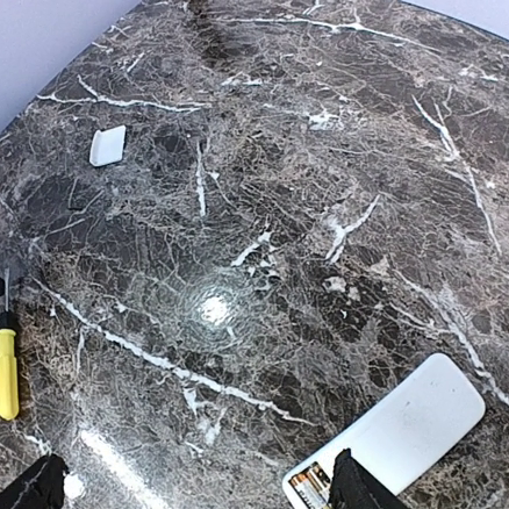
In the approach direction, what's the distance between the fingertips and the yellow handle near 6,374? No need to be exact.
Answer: 186mm along the approach axis.
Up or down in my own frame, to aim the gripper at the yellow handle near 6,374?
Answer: Go down.
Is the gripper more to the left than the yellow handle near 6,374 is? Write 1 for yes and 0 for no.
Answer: 0
